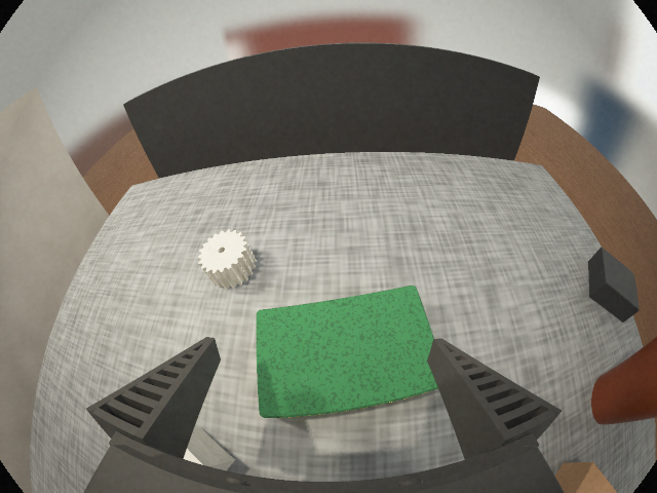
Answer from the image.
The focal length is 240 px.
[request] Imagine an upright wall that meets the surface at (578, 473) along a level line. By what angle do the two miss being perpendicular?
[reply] 90 deg
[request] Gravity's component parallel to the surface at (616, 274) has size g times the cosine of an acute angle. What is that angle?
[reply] 90 deg
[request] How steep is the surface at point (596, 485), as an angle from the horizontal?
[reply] 0 deg
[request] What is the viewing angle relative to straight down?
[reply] 39 deg
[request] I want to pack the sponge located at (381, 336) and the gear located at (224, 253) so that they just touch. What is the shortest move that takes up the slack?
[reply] 0.042 m
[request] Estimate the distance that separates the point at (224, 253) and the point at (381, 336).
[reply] 0.125 m
